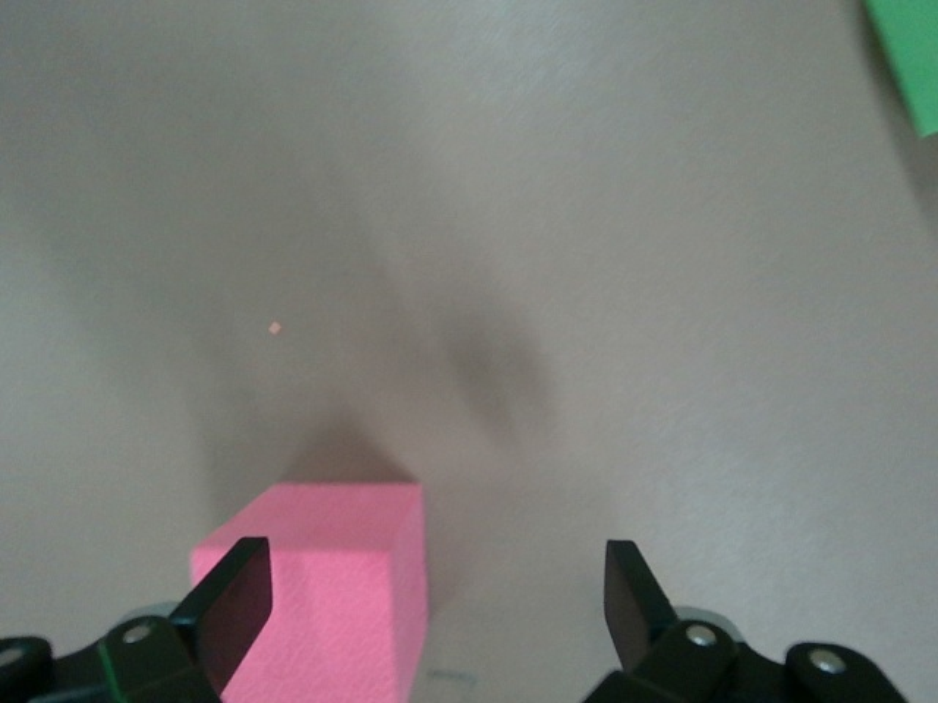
- If a sideways scanning beam hits the green block @ (910,35) after the pink block @ (340,640), is it travelling toward the right or left?
[A] right
[B] left
- A
- If the green block @ (910,35) and the pink block @ (340,640) swapped places, which way would the pink block @ (340,640) have to move across the image, right or left?
[A] left
[B] right
- B
